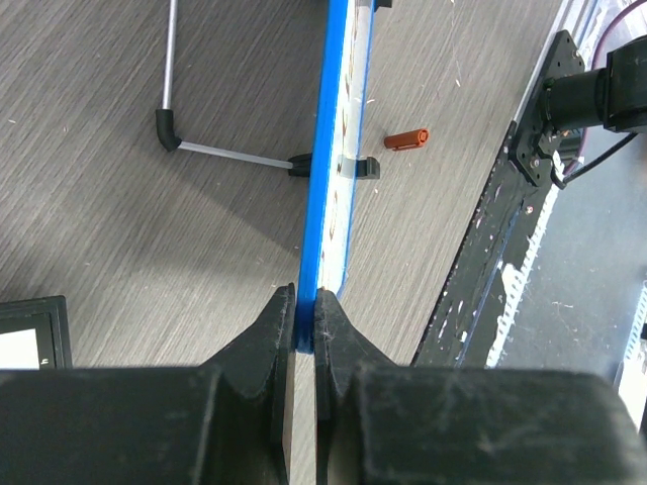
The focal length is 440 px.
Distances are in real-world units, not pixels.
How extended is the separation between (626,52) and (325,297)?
48.1cm

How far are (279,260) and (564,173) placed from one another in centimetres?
43.6

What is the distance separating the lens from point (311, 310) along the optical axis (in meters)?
0.12

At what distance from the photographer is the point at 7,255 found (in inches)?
8.94

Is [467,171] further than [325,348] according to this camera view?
Yes

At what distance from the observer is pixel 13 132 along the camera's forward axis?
8.92 inches

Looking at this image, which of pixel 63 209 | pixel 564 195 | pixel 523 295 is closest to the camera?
pixel 63 209

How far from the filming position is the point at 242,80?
304mm

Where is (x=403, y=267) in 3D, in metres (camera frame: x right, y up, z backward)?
(0.075, -0.023, -0.411)

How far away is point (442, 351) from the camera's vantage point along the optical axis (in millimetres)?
447

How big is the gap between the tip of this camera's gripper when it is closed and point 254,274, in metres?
0.17

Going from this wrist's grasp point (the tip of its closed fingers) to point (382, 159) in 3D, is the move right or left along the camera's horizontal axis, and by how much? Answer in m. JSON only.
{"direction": "right", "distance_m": 0.059}

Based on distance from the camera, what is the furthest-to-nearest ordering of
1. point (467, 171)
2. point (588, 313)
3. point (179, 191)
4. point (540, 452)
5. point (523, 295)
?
point (588, 313) → point (523, 295) → point (467, 171) → point (179, 191) → point (540, 452)

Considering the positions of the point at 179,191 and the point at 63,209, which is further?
the point at 179,191

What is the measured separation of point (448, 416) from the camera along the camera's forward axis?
3.3 cm

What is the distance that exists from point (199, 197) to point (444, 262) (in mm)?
262

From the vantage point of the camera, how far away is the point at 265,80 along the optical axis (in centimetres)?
31.5

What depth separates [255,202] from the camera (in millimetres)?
315

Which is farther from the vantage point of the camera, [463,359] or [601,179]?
[601,179]

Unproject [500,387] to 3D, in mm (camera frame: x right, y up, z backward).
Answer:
(14, -11, -34)

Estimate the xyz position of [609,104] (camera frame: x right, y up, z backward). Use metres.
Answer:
(0.299, 0.145, -0.465)

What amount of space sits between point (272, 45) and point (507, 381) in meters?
0.33

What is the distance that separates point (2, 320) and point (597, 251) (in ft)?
2.34

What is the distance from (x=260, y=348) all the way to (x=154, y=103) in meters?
0.23

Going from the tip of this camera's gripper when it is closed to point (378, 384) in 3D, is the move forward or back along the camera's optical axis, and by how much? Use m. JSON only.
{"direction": "back", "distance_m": 0.115}

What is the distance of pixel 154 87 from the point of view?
0.883 ft

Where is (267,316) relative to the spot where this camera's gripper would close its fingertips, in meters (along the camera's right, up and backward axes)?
(-0.007, 0.000, 0.037)
